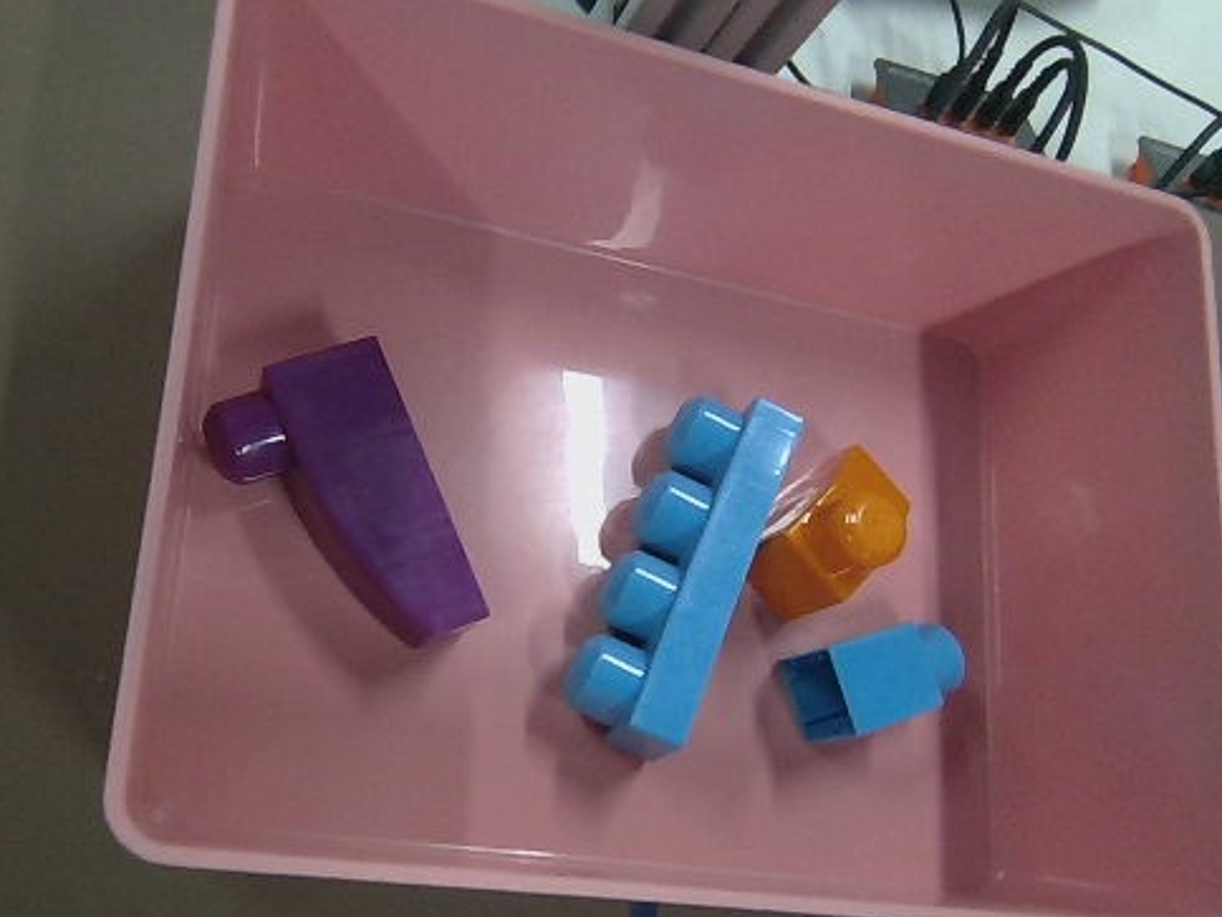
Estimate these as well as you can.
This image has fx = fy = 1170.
### How much jaw opening does the block at pixel x=637, y=678 require? In metres, please.
Approx. 0.037 m

### Report the longest visible dimension of the block at pixel x=637, y=678. In metres, please.
Approx. 0.120 m

### Range to the block at pixel x=637, y=678? In metres, please.
Approx. 0.369 m

